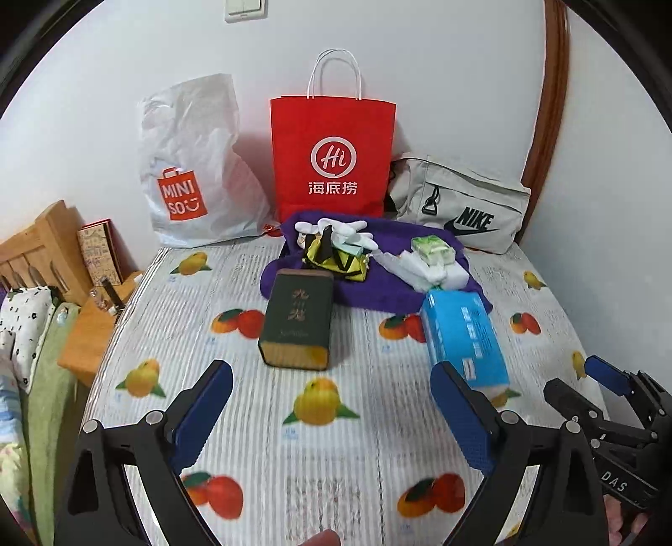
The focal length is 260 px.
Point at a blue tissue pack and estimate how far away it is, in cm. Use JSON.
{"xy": [462, 336], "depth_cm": 29.0}
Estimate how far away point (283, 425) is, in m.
0.261
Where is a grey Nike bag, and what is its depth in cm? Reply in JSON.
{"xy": [462, 206], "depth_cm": 46.6}
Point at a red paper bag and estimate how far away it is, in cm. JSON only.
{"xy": [332, 156], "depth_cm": 43.3}
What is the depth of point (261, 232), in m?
0.502
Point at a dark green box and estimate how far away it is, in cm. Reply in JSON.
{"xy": [298, 323], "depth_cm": 28.8}
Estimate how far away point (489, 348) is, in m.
0.276
